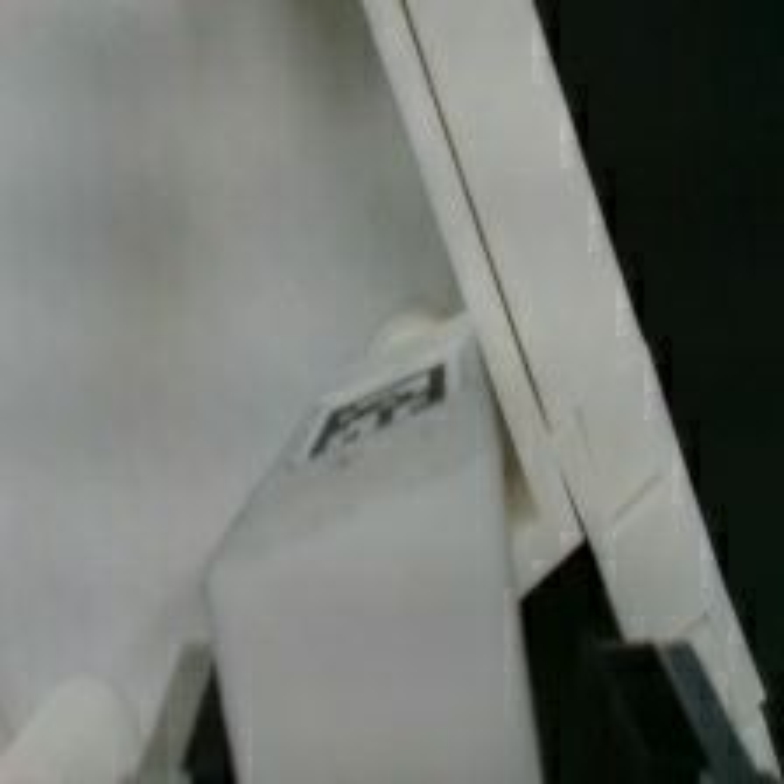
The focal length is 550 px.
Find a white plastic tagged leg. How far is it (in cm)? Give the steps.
Pixel: (362, 603)
Opposite edges: (211, 585), (507, 550)
Apparent span = √((507 - 211)² + (585 - 550)²) = 298 px
Real span ≈ 3.0 cm
Depth = focal length · real span / apparent span = 550 · 3.0 / 298 = 5.5 cm
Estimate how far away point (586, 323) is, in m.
0.113
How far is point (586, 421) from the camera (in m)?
0.114
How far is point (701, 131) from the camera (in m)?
0.133
